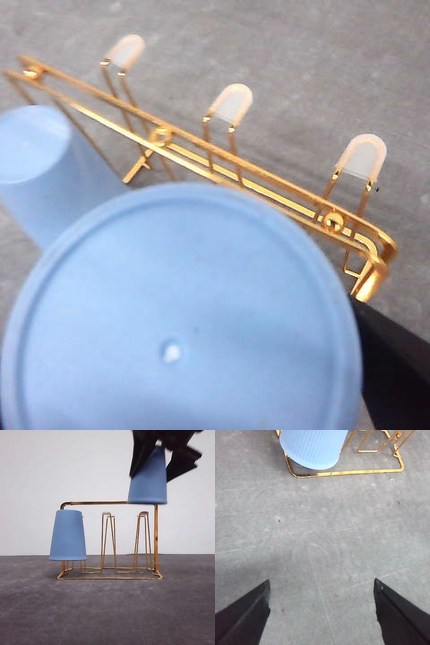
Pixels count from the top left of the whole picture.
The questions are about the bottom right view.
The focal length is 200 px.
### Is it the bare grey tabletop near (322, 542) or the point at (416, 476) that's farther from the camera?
the point at (416, 476)

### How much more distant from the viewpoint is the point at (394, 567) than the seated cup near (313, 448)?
6.3 cm

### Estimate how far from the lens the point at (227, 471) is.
27.2 cm

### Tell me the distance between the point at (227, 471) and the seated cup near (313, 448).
12.0 cm

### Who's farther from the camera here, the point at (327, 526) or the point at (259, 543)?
the point at (327, 526)

